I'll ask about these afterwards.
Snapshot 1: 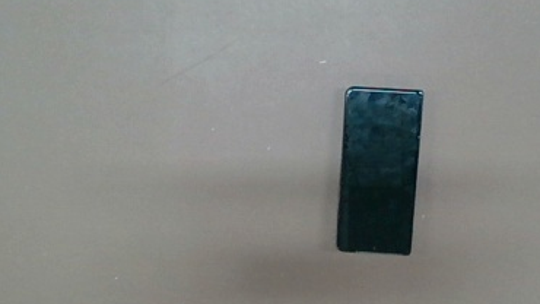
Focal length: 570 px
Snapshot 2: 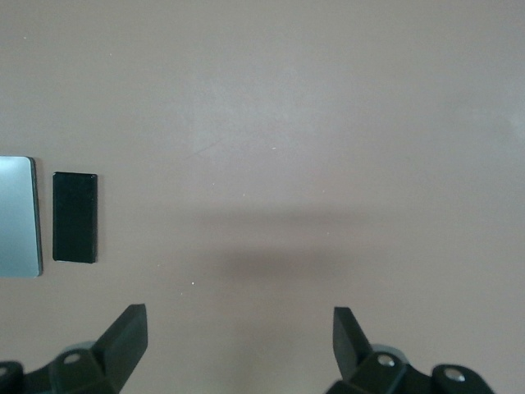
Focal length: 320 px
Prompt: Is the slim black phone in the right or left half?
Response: left

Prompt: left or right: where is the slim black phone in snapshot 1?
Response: right

